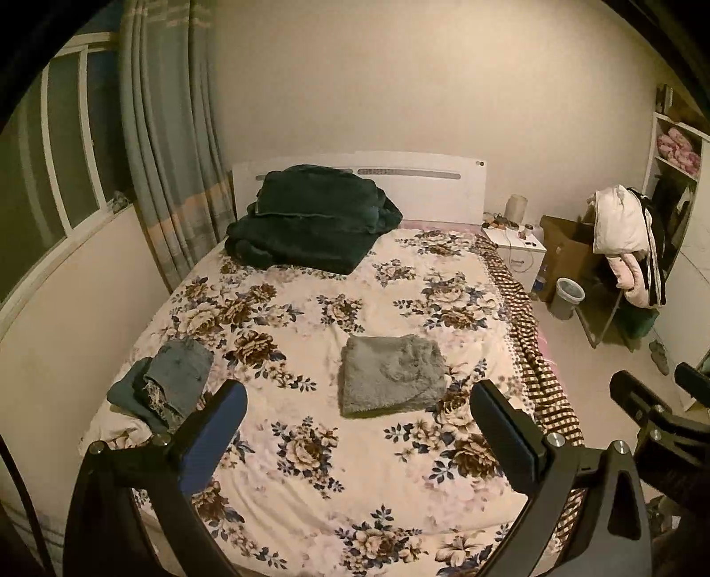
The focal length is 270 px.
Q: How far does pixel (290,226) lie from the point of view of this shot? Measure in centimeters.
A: The camera is 132.9 centimeters from pixel (290,226).
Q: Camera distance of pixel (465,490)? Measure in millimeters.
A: Roughly 543 millimeters.
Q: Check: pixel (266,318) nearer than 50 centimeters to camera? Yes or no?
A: No
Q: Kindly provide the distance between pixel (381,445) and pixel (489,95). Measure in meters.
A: Just about 2.041 meters.
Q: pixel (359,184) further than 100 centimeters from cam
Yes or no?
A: Yes
